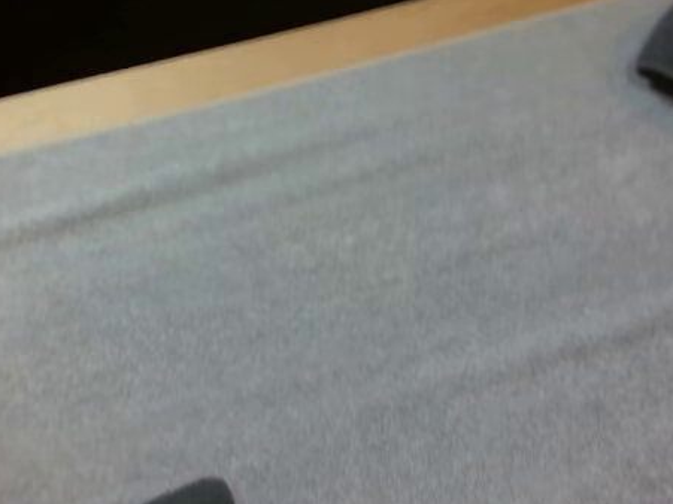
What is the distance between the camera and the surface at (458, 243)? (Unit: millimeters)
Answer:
413 mm
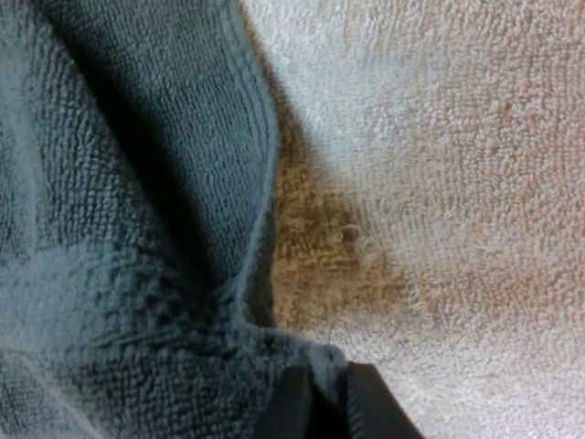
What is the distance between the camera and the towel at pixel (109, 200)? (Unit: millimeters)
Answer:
138 mm
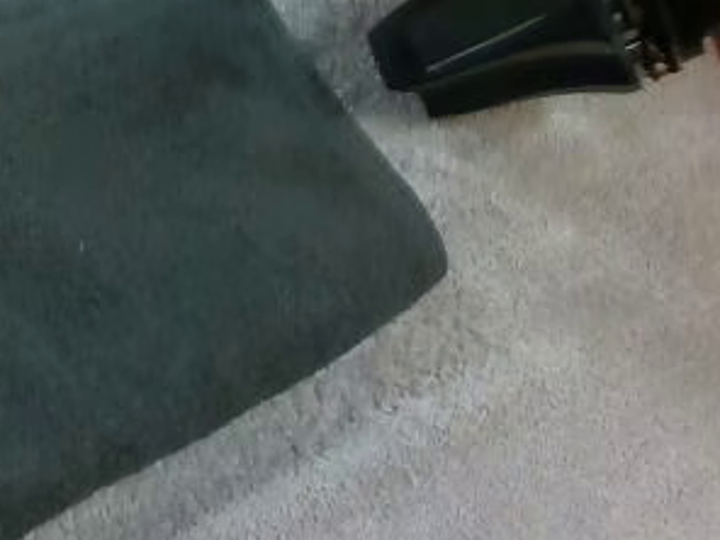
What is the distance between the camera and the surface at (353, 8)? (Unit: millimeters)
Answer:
502 mm
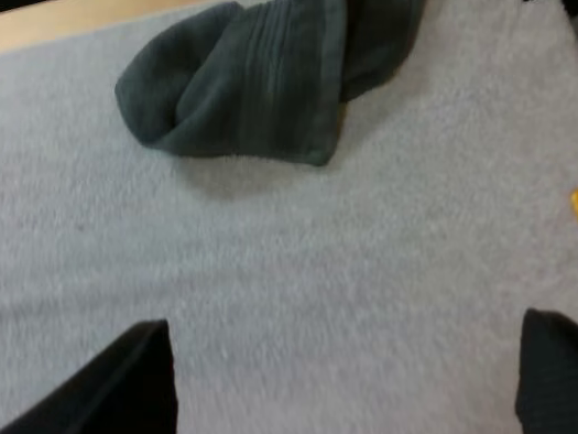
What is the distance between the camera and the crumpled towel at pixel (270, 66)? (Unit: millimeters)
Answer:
501 mm
